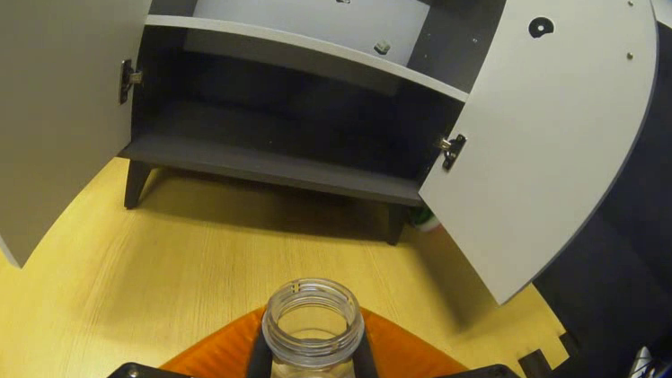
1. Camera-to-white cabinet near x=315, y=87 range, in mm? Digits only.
552
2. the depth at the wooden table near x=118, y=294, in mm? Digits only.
233
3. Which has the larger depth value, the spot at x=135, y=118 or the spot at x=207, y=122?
spot at x=207, y=122
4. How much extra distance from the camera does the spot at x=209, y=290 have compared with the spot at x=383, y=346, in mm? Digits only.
181
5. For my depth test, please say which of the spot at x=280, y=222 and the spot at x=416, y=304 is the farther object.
spot at x=280, y=222
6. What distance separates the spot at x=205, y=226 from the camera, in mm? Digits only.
371
